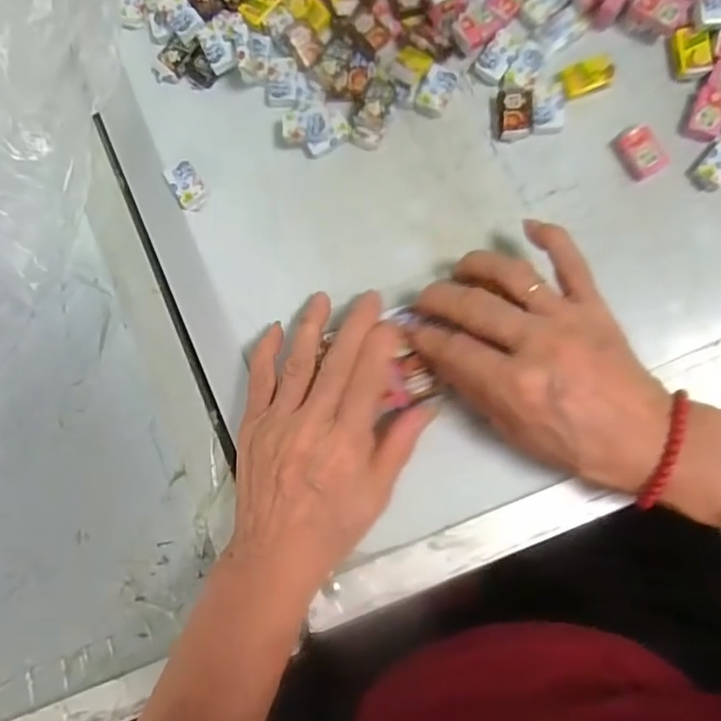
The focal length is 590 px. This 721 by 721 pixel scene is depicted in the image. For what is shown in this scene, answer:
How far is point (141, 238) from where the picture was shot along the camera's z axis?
0.353 meters

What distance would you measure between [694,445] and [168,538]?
277 millimetres

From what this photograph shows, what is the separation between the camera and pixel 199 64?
1.134 ft

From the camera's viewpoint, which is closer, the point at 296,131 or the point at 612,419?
the point at 612,419

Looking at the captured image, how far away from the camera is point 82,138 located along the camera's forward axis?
0.346m

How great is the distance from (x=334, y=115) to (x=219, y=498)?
0.745ft

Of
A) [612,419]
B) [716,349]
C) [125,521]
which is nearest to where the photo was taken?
[612,419]

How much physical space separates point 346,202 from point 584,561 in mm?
299

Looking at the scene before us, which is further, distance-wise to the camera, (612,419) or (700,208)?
(700,208)

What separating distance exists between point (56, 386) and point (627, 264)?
337 mm

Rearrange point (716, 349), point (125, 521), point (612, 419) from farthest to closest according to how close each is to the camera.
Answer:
point (125, 521) > point (716, 349) > point (612, 419)

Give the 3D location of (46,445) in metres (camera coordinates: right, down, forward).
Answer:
(-0.189, 0.051, 0.356)

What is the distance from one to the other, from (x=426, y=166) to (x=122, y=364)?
8.36 inches

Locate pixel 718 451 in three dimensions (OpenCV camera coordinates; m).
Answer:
(0.157, 0.040, 0.260)

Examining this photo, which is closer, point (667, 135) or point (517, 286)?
point (517, 286)

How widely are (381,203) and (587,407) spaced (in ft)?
0.530

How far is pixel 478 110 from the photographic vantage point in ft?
1.109

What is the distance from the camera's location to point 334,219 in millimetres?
342

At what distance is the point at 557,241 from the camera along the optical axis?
286 millimetres

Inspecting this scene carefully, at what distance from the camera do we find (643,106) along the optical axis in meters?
0.329

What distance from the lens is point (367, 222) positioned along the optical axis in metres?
0.340

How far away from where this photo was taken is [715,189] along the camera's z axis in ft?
1.045

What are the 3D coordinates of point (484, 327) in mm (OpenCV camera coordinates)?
(59, -16, 282)
